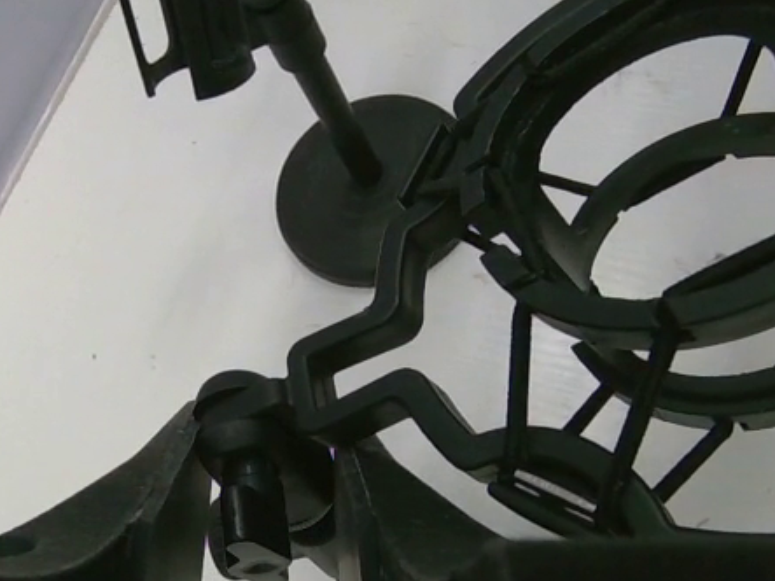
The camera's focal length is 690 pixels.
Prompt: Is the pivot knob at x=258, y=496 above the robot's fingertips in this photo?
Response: No

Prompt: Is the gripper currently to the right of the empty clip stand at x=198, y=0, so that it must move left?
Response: Yes

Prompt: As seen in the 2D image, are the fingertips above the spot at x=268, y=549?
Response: Yes

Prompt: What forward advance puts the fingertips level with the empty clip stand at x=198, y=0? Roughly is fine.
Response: Approximately 5 inches

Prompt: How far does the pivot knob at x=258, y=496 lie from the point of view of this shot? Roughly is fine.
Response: Approximately 5 inches

